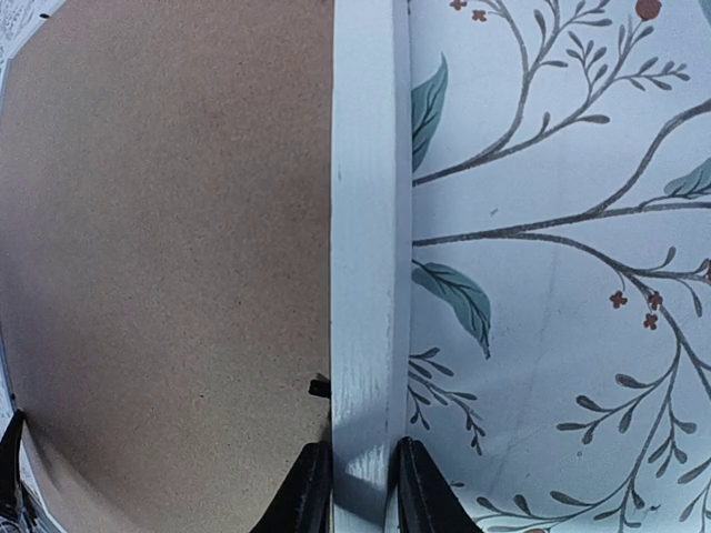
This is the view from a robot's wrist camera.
Input: Is the separation between the tablecloth at pixel (556,278) and the camera under 0.04 m? Answer in JSON.
Output: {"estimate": false}
Input: Between the tablecloth at pixel (556,278) and the board at pixel (168,244), what's the distance in meters? Answer in JSON.
Output: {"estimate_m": 0.117}
Input: Distance of the surface at (582,426) from the lens in meters? Answer in JSON.
Output: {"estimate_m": 0.078}
Input: In this picture, how far from the camera is the board at pixel (168,244) in meters? Answer in JSON.
Output: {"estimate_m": 0.118}
Input: Along the viewing direction, how far away is the surface at (324,207) in meters? Answer in JSON.
Output: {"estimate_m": 0.093}
Input: Give the depth of the surface at (271,161) relative to the camera. [meters] Answer in JSON.
Output: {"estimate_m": 0.098}
Input: how far away is the surface at (198,260) from the camera in this shot
[meters] Answer in JSON.
Output: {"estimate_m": 0.112}
Input: The surface at (470,50) to the surface at (198,260), how far in meters? Answer in JSON.
Output: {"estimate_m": 0.099}
